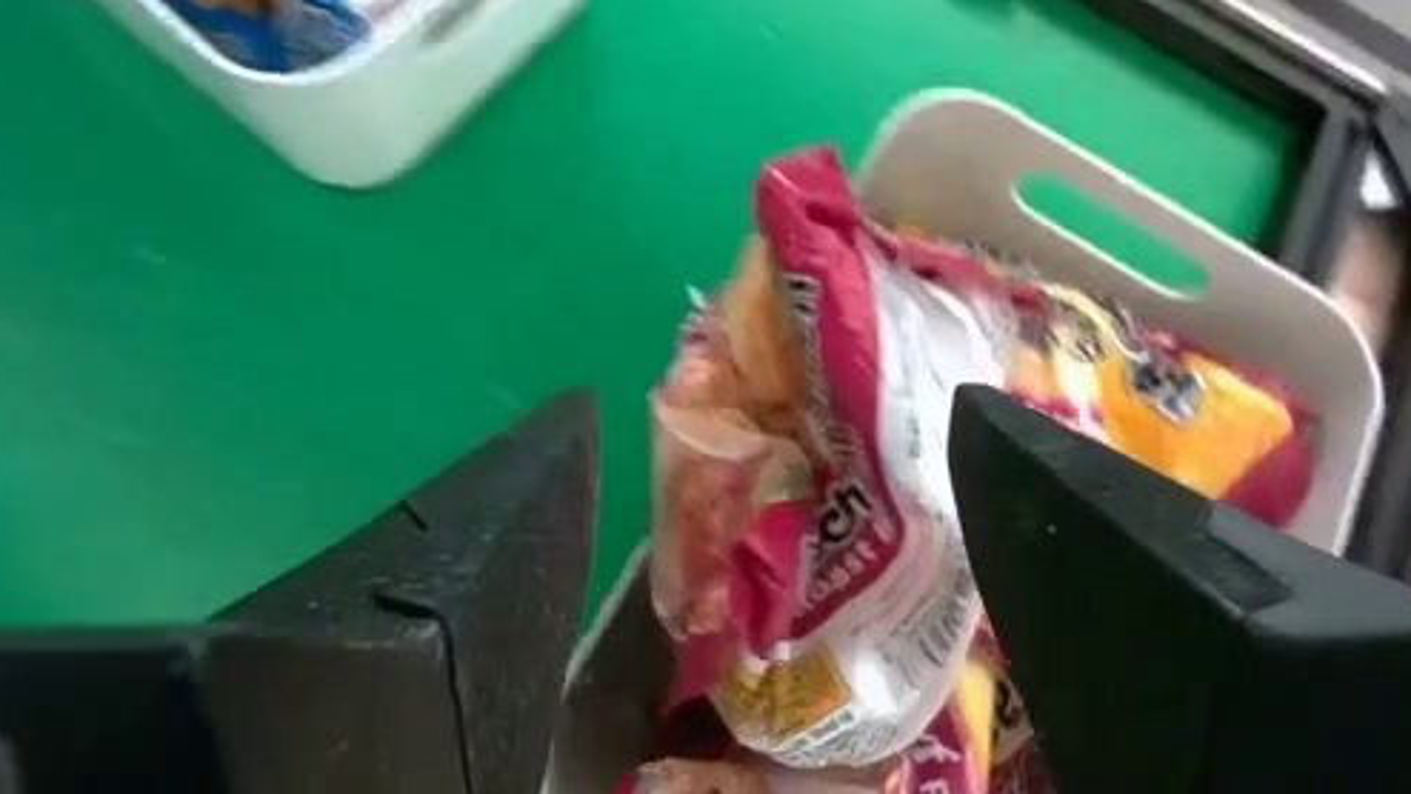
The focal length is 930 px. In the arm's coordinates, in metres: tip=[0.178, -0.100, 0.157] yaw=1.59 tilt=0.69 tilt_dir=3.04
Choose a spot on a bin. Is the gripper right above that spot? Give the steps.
Bin: at (1143, 198)
Spot straight below the gripper: (724, 491)
Error right in the image ≈ 0.111 m
Error up in the image ≈ 0.077 m
Image right, in the arm's axes = (cos(yaw), sin(yaw)) = (cos(1.59), sin(1.59)) = (-0.019, 1.000)
Image up, in the arm's axes = (-sin(yaw), cos(yaw)) = (-1.000, -0.019)
Move = error right × image right + error up × image up = 0.111 × (-0.019, 1.000) + 0.077 × (-1.000, -0.019) = (-0.079, 0.110) m
Target = tip + move = (0.178, -0.100) + (-0.079, 0.110) = (0.099, 0.010) m
Distance to move = √((-0.079)² + 0.110²) = 0.135 m
Lined up (within 0.02 m)? 0.135 ≥ 0.02, so no
